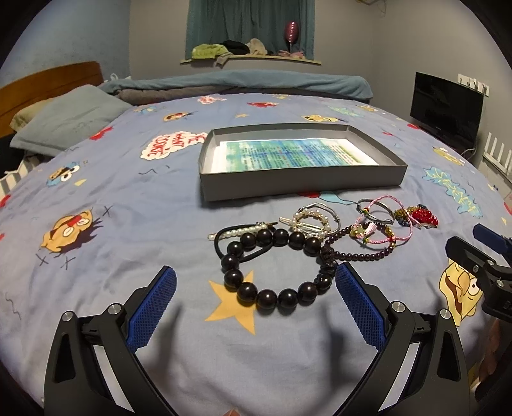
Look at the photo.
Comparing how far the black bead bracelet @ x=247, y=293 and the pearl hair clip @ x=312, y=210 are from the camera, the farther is the pearl hair clip.
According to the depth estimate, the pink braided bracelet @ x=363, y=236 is 7 inches from the camera.
